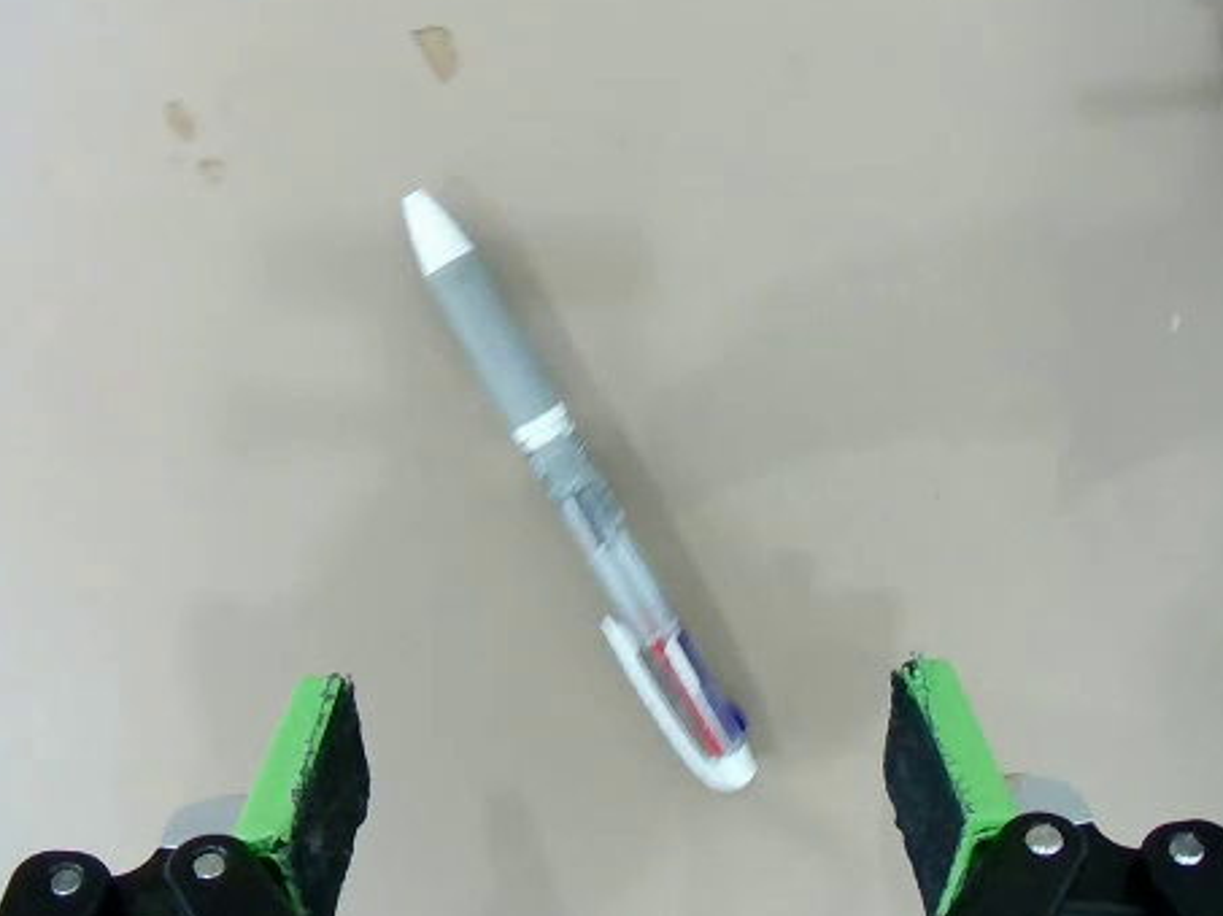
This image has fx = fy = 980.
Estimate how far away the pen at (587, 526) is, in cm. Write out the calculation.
Physical size ≈ 14.0 cm
Edge pixels: (403, 204), (737, 787)
Size in the image = √((737 − 403)² + (787 − 204)²) = 672 px
Depth = focal length × physical size ÷ size in the image = 980 × 14.0 ÷ 672 = 20.4 cm
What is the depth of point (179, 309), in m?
0.196
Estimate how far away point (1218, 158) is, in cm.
18.3
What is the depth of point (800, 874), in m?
0.212
